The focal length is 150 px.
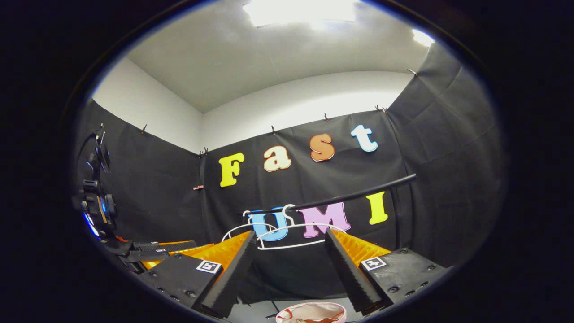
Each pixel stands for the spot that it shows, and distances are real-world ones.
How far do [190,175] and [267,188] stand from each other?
705 mm

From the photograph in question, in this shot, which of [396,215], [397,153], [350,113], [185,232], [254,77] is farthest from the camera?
[254,77]

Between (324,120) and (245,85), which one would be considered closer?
(324,120)

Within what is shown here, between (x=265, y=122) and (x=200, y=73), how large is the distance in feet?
4.925

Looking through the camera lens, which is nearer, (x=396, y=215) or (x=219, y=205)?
(x=396, y=215)

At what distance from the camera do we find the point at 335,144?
1164mm

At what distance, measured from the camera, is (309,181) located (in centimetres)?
109.7

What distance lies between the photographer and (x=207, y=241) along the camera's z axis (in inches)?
35.82

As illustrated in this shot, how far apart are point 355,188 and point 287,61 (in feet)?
7.104

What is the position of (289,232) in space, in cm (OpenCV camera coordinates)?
(1.1, 58.9, 98.3)

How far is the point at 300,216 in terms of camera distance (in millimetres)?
1019

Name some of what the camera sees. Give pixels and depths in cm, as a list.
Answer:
- rail (358, 194): 33.4 cm

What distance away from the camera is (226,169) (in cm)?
116.8

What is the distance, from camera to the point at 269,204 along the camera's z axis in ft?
3.524

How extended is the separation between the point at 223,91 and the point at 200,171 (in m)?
1.704

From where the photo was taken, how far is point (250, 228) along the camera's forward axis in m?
1.023

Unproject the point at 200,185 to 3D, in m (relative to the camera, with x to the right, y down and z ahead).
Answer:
(-0.776, 0.208, 1.079)

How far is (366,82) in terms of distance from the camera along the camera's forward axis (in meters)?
1.779
